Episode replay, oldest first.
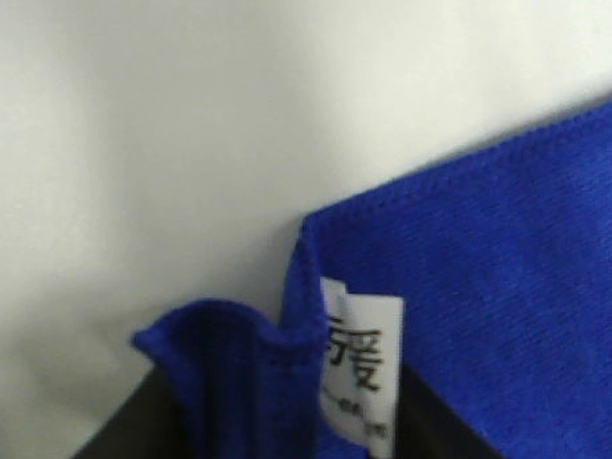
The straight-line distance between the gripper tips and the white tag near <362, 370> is 2.8 centimetres.
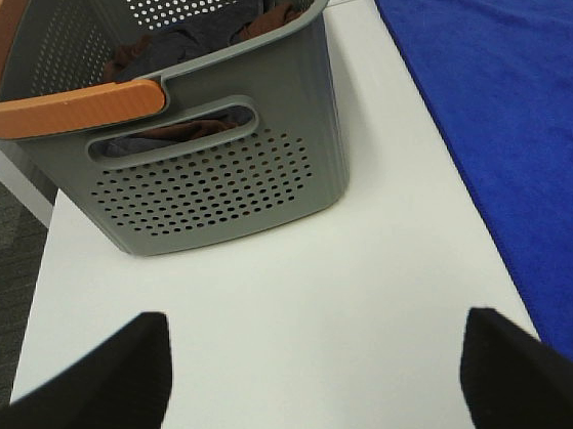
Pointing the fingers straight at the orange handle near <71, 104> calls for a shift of 14.7 centimetres to the left and 2.3 centimetres up.
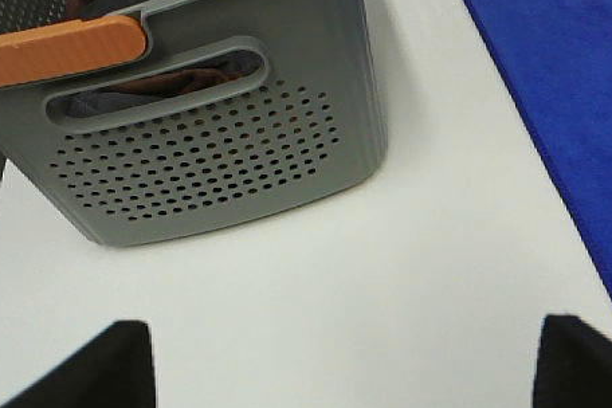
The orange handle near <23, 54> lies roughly 26.6 centimetres from the fingertips.
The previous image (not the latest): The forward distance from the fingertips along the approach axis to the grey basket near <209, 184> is 28.3 centimetres.
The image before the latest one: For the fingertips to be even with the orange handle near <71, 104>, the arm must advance 21.8 centimetres.
